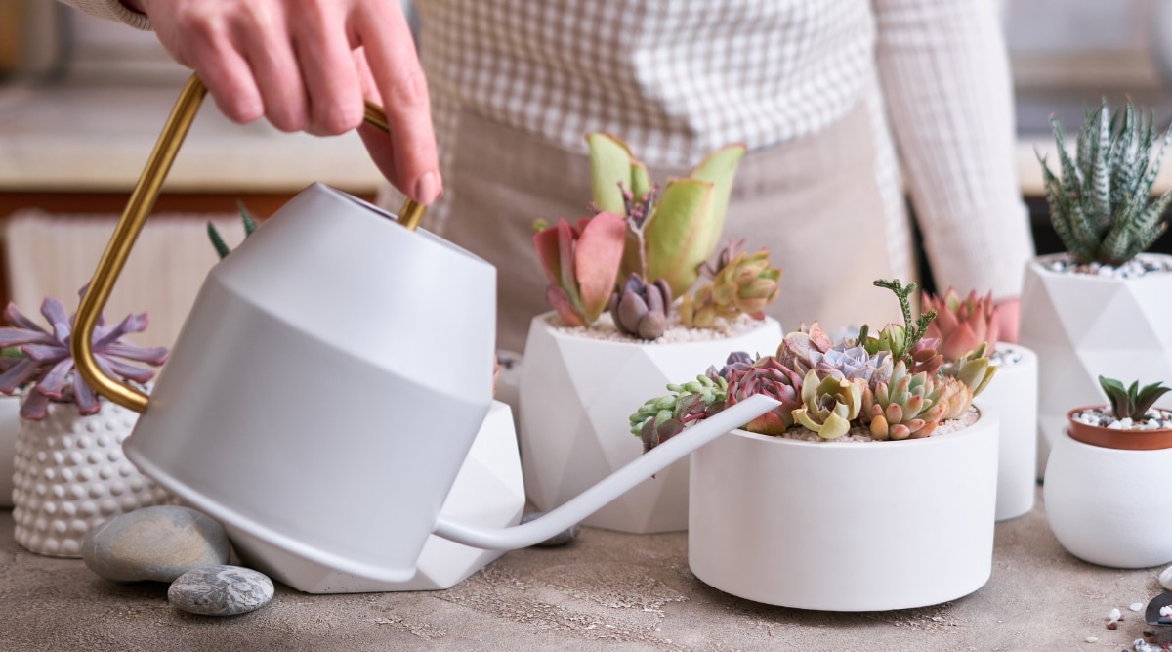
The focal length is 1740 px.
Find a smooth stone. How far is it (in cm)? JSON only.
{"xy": [154, 544], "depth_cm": 89.1}
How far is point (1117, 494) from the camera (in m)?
0.896
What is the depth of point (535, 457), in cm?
101.6
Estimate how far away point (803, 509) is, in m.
0.840
